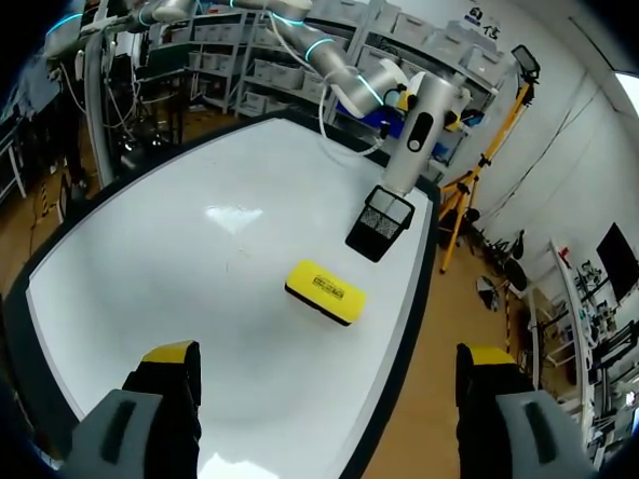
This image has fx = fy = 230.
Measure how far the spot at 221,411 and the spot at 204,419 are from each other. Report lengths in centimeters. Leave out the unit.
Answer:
2.5
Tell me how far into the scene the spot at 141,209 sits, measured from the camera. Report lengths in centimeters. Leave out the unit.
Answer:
32.3
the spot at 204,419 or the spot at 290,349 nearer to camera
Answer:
spot at 204,419
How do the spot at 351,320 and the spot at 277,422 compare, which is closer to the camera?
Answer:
spot at 277,422
